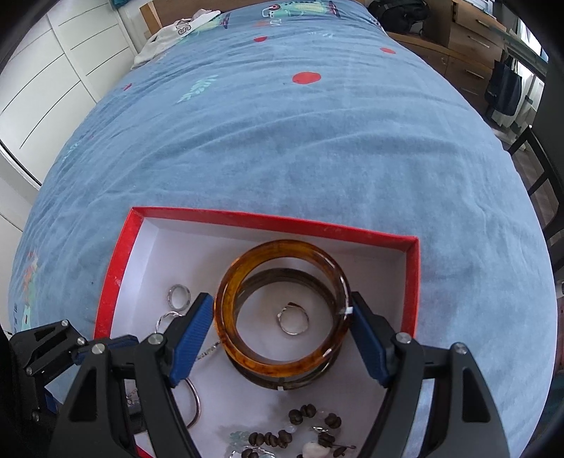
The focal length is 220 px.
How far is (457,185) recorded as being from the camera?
0.139 metres

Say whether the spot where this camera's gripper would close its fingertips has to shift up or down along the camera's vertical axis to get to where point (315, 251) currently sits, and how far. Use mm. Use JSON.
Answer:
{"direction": "up", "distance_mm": 29}

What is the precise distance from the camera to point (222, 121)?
231 millimetres

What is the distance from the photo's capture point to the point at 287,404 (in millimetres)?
105

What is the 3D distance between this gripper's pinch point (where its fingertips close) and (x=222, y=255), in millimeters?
54

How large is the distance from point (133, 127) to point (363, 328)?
1.427 ft

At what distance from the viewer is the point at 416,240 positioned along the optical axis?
0.309ft

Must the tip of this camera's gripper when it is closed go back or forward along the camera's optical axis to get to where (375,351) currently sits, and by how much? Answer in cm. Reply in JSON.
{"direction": "back", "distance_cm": 6.0}

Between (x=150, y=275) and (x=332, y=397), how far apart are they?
0.549ft

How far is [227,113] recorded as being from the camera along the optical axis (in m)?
0.238

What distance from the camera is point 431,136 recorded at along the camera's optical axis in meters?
0.165

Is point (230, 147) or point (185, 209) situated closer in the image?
point (185, 209)

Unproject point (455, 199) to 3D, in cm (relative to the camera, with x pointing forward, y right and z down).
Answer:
(13.4, 14.7, -3.1)

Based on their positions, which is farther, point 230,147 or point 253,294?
point 230,147

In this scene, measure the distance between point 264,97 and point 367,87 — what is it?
0.466 ft

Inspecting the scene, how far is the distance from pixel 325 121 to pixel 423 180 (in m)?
0.114

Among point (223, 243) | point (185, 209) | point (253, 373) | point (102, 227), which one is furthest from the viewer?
point (102, 227)

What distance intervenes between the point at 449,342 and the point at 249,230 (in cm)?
15.4

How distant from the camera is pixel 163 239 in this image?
171mm

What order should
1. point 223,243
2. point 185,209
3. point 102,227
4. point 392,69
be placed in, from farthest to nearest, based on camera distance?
point 392,69
point 102,227
point 223,243
point 185,209

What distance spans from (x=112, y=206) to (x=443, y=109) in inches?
17.58

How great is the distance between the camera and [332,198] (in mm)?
158

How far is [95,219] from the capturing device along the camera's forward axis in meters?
0.202

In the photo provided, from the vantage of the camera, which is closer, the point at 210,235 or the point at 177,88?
the point at 210,235

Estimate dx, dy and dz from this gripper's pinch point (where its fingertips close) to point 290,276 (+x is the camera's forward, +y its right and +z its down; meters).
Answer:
(0.004, 0.006, -0.013)

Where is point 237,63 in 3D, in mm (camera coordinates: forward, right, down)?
(337, -87, -362)

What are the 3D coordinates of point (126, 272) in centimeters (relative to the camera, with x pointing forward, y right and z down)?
(14.5, -12.6, 2.9)
